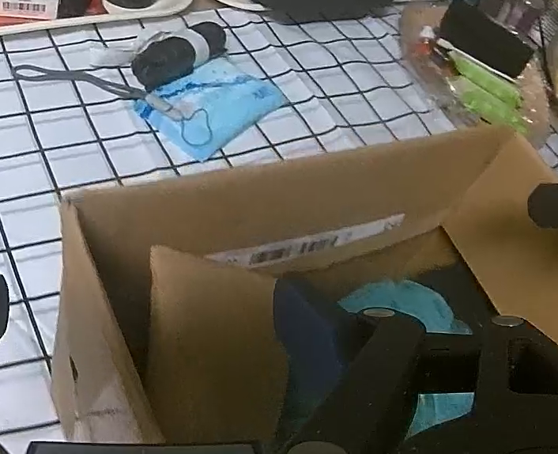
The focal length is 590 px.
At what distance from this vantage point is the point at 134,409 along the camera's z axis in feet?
0.522

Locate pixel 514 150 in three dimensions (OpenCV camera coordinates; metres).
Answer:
(0.142, -0.040, 0.327)

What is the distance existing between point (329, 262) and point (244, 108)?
0.724 feet

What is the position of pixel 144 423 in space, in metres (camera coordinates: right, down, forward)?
(-0.036, 0.056, 0.157)

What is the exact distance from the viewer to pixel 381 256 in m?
0.345

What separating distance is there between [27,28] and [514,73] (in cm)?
56.8

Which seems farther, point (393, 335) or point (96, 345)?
point (96, 345)

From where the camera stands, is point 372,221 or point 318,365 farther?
point 372,221

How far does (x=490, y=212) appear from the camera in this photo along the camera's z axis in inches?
13.68

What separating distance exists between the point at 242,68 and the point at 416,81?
0.697ft

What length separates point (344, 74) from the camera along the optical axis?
1.958ft

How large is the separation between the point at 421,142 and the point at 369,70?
0.355 m

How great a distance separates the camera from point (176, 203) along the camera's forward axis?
221 mm

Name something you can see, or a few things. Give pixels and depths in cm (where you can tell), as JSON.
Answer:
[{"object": "teal mesh bath pouf", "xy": [393, 304]}, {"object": "black roll", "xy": [179, 43], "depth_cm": 47.7}, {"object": "blue tissue pack", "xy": [211, 103], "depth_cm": 48.1}, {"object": "brown cushion", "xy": [211, 347], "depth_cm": 23.7}, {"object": "open cardboard box", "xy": [305, 191], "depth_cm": 25.9}]

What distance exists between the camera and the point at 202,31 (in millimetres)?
496

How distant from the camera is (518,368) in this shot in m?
0.093

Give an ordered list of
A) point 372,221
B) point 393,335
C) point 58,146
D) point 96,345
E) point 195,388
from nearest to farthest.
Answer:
1. point 393,335
2. point 96,345
3. point 195,388
4. point 372,221
5. point 58,146

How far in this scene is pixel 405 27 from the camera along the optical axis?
672mm
